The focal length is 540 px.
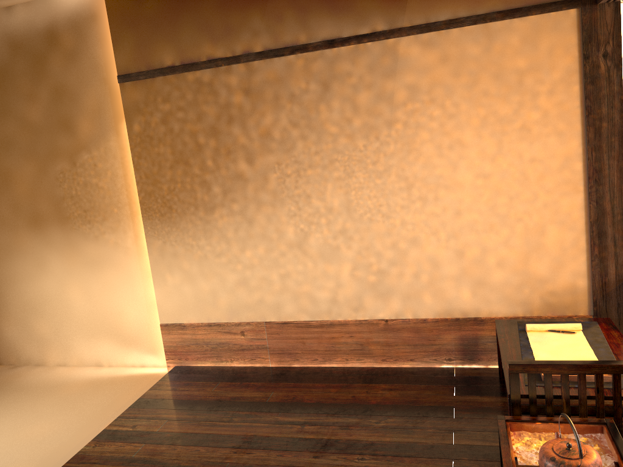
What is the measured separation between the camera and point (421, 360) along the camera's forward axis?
133 inches

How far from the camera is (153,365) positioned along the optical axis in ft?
13.1

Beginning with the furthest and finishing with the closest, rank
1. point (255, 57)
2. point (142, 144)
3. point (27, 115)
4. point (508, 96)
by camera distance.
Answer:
point (27, 115) > point (142, 144) > point (255, 57) > point (508, 96)

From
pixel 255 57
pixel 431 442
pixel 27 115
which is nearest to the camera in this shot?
pixel 431 442

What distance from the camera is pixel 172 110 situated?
3529mm

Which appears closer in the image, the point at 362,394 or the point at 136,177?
the point at 362,394

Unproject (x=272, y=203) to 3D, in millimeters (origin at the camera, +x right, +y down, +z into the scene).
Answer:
(-248, -93, 3465)

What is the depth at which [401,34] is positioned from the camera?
10.0ft

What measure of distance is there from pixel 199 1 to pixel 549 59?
2.08 meters

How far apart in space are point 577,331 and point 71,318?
3470 mm

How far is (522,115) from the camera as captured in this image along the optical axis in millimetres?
2984

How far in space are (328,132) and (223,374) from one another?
1754 millimetres

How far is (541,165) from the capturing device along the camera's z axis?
9.86 ft

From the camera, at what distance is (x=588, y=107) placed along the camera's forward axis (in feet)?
9.45

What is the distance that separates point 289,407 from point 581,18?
2.64 metres

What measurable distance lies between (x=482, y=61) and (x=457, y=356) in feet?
5.75

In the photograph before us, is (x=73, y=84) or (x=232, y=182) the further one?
(x=73, y=84)

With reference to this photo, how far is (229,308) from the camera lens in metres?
3.69

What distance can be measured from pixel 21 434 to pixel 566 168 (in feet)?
11.6

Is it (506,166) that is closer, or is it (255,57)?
(506,166)

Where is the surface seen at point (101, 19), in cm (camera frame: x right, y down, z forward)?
(-140, -133, 361)

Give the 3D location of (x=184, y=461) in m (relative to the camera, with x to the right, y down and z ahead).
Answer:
(-0.63, 1.21, 2.68)

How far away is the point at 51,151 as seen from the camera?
3.89m
